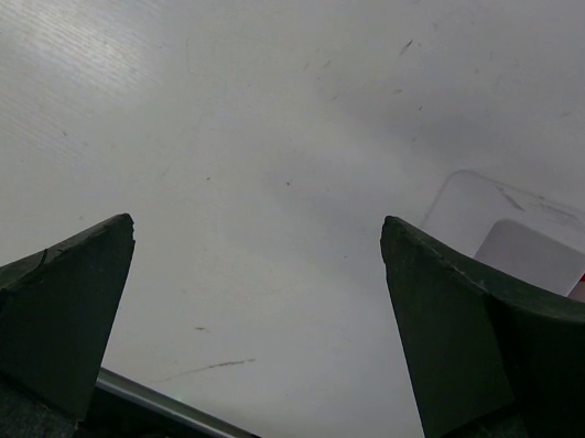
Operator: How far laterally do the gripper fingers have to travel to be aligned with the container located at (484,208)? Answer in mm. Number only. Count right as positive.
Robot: 132
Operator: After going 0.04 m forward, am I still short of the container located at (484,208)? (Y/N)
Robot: Y
